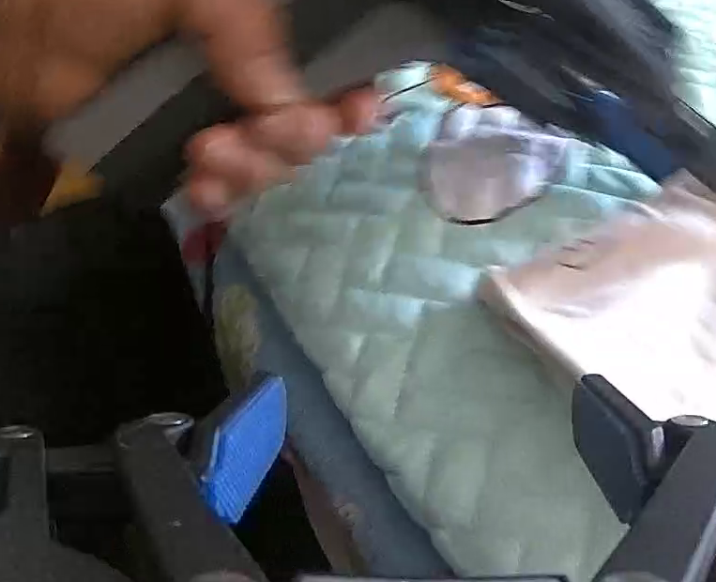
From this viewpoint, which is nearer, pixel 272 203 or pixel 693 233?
pixel 693 233

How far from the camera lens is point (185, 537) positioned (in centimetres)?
6.9

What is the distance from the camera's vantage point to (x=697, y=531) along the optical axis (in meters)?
0.07

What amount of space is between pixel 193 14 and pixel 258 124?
4.2 centimetres

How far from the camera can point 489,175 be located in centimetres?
31.5

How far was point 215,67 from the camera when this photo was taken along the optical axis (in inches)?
8.40

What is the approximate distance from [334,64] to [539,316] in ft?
0.36

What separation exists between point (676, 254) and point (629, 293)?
0.095 ft

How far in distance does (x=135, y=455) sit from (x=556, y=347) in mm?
170

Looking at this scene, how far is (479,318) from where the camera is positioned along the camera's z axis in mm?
268

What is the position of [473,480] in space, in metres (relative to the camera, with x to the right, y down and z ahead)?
(0.038, 0.064, 0.229)

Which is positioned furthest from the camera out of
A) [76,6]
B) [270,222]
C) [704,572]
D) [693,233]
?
[270,222]

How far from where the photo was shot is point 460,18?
195mm

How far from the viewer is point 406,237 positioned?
11.94 inches

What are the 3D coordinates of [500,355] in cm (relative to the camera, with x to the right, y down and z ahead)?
(5.2, 2.4, 25.5)

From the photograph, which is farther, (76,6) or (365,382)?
(365,382)

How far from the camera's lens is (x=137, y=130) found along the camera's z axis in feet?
0.72

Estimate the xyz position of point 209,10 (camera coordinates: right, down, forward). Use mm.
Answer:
(-48, -87, 206)

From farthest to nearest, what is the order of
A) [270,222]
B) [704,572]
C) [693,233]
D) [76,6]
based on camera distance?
[270,222]
[693,233]
[76,6]
[704,572]

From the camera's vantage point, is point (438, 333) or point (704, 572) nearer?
point (704, 572)

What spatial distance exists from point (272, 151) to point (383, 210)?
0.10 m

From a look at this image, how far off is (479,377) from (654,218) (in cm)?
9.4

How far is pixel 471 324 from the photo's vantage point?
0.27 metres
